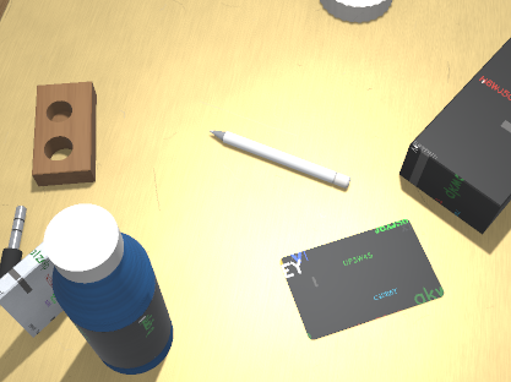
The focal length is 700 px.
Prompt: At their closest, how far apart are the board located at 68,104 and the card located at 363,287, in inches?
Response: about 5.1 inches

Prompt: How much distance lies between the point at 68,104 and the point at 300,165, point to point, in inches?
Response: about 6.3 inches

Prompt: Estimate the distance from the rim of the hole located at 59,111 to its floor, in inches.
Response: about 0.5 inches

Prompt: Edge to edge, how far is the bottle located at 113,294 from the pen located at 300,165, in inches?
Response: about 4.6 inches

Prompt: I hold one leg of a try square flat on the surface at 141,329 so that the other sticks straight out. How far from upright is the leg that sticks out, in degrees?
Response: about 90 degrees

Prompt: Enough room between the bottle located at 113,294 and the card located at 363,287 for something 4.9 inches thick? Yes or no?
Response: no

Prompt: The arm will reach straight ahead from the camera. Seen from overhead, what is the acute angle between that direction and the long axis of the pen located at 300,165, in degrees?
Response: about 66 degrees

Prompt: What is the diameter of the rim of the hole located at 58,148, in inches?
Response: about 0.7 inches

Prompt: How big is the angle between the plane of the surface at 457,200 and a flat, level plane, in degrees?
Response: about 90 degrees

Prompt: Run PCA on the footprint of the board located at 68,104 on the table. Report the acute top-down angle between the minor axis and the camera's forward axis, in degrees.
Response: about 85 degrees

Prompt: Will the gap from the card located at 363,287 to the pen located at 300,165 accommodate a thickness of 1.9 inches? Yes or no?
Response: no

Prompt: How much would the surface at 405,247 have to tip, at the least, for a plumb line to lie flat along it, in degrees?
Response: about 90 degrees

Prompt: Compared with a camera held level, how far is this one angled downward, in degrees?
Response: about 62 degrees

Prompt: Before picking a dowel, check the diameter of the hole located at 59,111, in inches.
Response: about 0.7 inches

